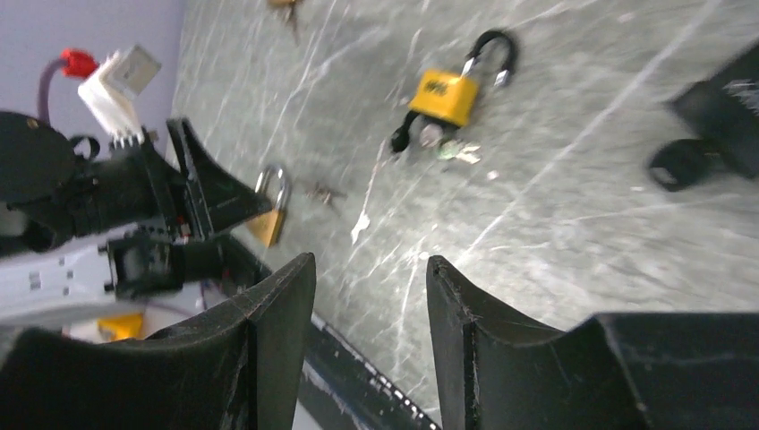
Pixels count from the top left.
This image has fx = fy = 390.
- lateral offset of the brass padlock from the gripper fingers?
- Left by 5.9 in.
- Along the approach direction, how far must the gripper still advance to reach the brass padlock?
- Approx. 8.8 in.
